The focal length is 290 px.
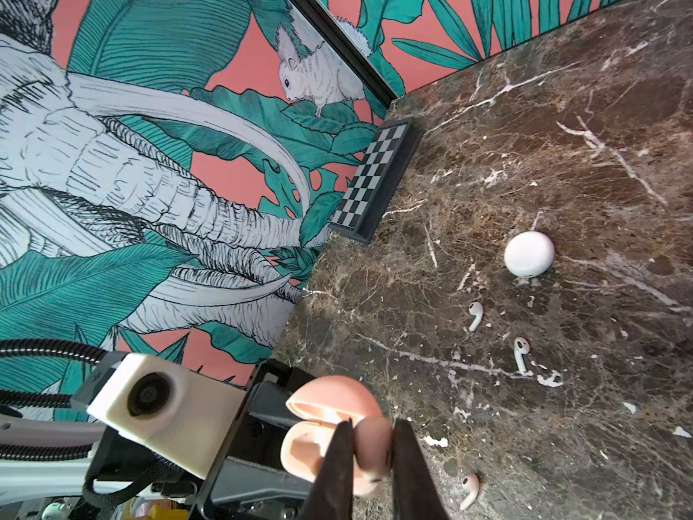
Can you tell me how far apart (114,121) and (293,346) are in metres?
0.505

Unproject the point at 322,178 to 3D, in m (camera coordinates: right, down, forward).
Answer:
(-0.059, -0.193, 0.759)

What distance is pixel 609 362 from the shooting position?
225 millimetres

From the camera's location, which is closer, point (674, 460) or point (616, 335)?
point (674, 460)

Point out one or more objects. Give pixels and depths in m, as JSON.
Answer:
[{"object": "pink earbud", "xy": [374, 449], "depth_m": 0.084}, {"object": "closed white round case", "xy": [530, 254], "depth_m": 0.296}]

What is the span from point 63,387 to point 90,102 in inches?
18.89

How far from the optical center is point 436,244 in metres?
0.436

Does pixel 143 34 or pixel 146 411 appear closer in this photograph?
pixel 146 411

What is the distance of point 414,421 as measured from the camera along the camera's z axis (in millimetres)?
342

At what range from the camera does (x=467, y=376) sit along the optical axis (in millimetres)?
315

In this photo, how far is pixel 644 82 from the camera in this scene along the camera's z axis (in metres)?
0.295

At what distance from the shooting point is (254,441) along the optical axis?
18.5cm

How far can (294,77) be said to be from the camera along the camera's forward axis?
0.694 metres

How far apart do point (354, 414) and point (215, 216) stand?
620mm

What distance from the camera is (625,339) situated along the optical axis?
0.223 m

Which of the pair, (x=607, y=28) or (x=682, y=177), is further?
(x=607, y=28)

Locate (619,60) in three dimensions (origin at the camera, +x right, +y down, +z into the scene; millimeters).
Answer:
(325, -222, 327)

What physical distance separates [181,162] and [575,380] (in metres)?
0.702
